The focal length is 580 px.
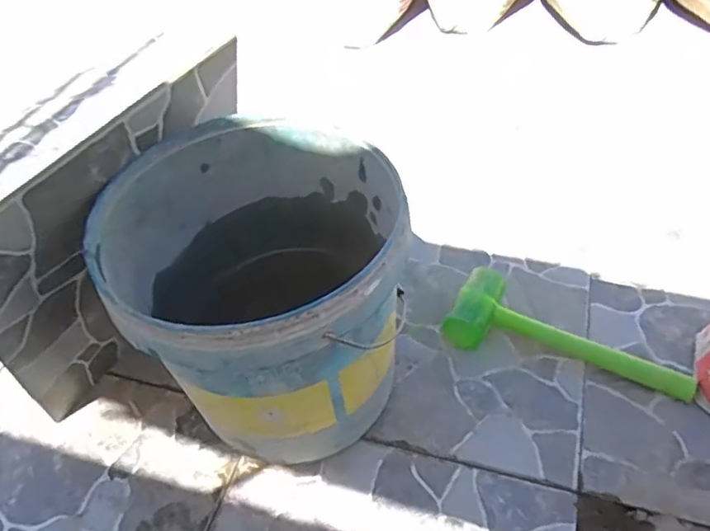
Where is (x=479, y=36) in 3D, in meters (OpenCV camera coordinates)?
(0.293, -0.539, 1.363)

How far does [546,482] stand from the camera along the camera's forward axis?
68.3 centimetres

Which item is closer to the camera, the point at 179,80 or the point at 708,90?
the point at 179,80

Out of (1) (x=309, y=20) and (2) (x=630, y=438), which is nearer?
(2) (x=630, y=438)

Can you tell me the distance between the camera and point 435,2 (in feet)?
4.414

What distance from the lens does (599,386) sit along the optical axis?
75.5 centimetres

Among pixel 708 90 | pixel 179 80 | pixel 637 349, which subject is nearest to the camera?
pixel 179 80

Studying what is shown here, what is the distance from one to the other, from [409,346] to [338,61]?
0.839m

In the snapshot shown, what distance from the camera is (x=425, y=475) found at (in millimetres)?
699

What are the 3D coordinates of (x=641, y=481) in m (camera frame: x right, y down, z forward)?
(0.334, 0.251, 0.673)

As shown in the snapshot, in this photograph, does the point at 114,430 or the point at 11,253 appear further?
the point at 114,430

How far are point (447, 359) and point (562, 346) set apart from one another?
15.4 cm

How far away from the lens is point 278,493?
0.694 m

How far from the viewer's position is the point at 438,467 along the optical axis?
0.706 meters

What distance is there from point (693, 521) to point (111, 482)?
0.687 metres

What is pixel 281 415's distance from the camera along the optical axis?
594mm

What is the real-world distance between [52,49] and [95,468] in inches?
47.10

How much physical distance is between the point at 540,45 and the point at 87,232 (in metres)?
1.166

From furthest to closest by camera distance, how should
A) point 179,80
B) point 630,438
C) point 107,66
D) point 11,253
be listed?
point 107,66 > point 630,438 > point 179,80 > point 11,253

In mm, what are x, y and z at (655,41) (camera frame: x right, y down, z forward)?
(675, -504, 1302)

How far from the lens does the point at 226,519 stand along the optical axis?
0.680 m

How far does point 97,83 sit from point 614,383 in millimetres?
1268

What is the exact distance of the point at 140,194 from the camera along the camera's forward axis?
0.627 metres
